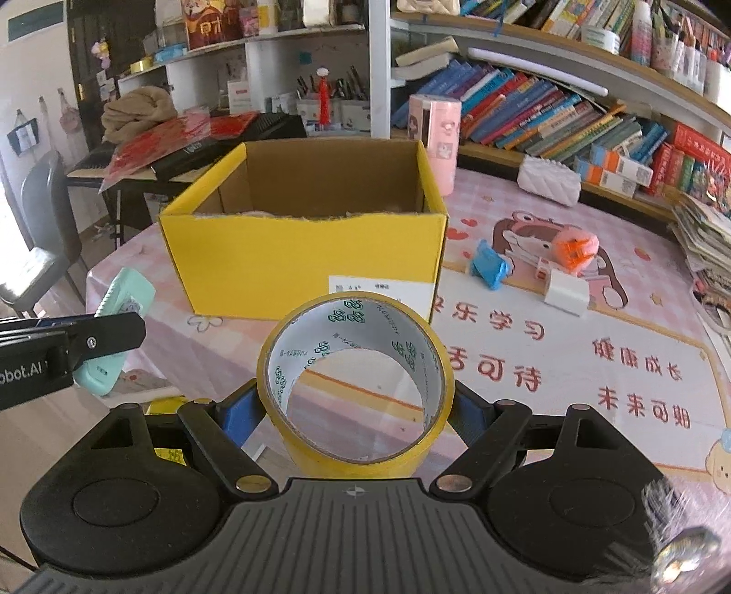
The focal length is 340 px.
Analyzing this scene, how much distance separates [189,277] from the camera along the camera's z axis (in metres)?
0.29

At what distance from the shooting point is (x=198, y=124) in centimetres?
77.0

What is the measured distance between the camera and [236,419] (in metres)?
0.10

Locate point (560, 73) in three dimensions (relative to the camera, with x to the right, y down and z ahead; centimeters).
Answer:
(41.3, -46.1, 47.0)

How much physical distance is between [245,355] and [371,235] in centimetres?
15.1

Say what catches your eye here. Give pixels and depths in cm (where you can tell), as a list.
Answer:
- blue packet [489,270]: 34.5 cm
- chair [46,229]
- white block [567,293]: 31.2 cm
- orange-pink toy [576,245]: 33.2 cm
- pink canister [434,133]: 45.0 cm
- open yellow cardboard box [311,256]: 26.6 cm

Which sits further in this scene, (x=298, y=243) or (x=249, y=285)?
(x=249, y=285)

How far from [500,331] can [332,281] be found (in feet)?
0.55

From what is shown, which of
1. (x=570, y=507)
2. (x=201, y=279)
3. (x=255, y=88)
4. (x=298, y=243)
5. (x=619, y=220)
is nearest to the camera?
(x=570, y=507)

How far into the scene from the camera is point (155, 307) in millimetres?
338

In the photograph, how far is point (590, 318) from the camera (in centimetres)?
31.5

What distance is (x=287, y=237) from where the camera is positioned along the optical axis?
0.25 meters

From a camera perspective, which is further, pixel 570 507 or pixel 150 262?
pixel 150 262

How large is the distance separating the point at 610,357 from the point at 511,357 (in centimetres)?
12.1

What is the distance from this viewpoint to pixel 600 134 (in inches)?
20.19

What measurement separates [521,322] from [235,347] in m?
0.28

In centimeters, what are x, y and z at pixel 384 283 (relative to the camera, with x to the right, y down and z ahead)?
(2.5, -1.6, 28.0)

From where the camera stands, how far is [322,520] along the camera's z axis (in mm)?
47
